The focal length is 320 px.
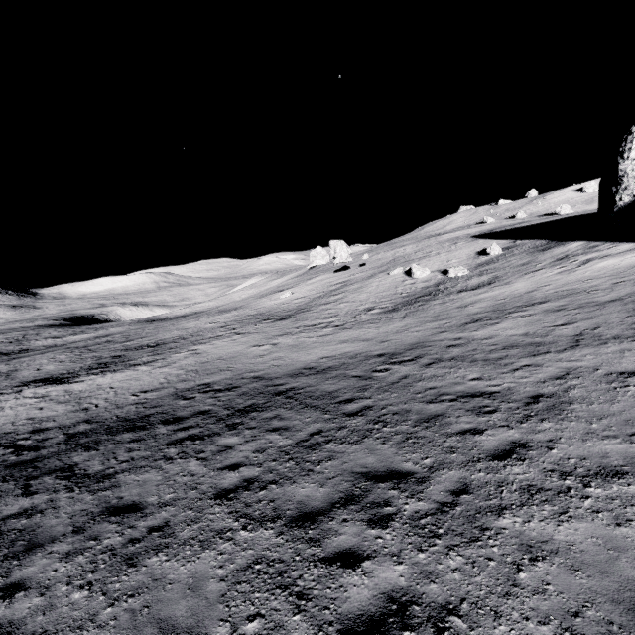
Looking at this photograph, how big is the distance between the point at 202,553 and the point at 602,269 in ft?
72.8

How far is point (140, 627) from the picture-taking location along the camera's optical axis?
435 cm

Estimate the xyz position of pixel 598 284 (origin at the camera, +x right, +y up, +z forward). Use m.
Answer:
(13.70, 1.62, 15.46)

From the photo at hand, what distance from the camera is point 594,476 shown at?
5.25m

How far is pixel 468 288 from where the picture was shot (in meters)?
22.9

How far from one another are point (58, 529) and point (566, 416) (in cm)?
1138

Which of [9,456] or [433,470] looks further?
[9,456]

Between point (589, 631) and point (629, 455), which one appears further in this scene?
point (629, 455)

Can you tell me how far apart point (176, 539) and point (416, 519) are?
4.37m

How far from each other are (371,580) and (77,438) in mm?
12919

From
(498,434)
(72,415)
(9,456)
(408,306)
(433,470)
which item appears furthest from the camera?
(408,306)

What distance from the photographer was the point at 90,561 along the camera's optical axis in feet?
18.9

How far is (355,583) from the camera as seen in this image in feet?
14.2

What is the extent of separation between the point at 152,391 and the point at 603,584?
18.3m

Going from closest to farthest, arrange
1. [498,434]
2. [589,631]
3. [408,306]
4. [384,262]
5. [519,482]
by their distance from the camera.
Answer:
[589,631] → [519,482] → [498,434] → [408,306] → [384,262]

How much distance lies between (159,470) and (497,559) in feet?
26.2

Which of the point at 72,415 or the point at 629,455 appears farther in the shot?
the point at 72,415

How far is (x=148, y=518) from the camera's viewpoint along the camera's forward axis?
262 inches

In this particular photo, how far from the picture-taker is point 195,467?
27.3ft

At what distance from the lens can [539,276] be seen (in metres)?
20.0

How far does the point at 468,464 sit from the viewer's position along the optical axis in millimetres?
6199

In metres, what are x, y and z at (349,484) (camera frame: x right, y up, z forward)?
(0.65, -3.38, 6.41)

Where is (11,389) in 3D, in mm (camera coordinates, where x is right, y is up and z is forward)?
(-23936, -5625, 24828)
